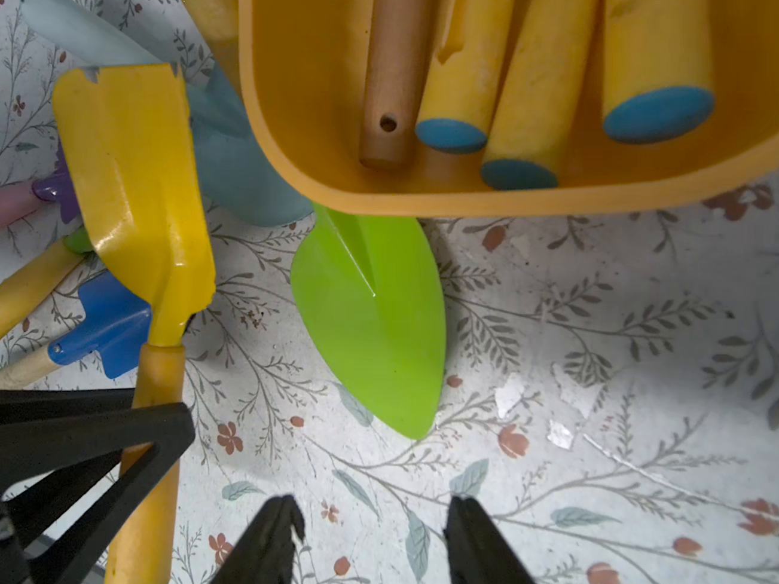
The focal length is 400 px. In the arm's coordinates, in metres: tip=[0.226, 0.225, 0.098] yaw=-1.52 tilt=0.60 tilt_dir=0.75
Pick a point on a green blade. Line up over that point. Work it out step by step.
Green blade: pixel (370, 309)
Where the gripper would land: (459, 408)
Offset right in the picture ≈ -0.041 m
Offset up in the picture ≈ 0.040 m
Picture right, in the arm's axes = (cos(yaw), sin(yaw)) = (cos(-1.52), sin(-1.52)) = (0.051, -0.999)
Picture up, in the arm's axes = (-sin(yaw), cos(yaw)) = (0.999, 0.051)
Move = offset right · picture right + offset up · picture up = -0.041 · (0.051, -0.999) + 0.040 · (0.999, 0.051) = (0.038, 0.043) m
Target = tip + move = (0.226, 0.225) + (0.038, 0.043) = (0.264, 0.268) m
Length of the move = √(0.038² + 0.043²) = 0.057 m
Lined up to begin with (within 0.02 m)? 0.057 ≥ 0.02, so no
